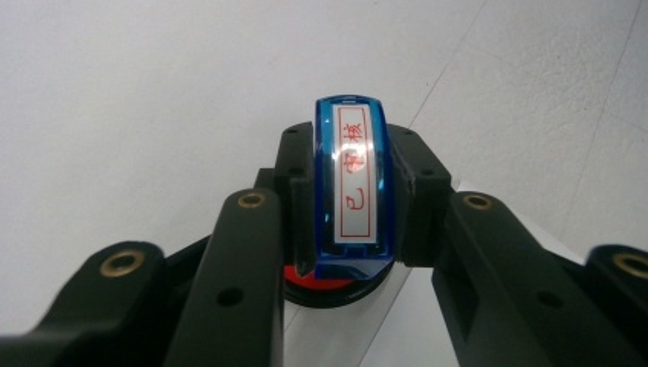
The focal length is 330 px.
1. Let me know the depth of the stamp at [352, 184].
~0.096 m
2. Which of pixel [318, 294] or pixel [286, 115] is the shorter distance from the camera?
Pixel [318, 294]
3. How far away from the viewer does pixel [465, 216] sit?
~0.074 m
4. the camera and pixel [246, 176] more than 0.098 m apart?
Yes
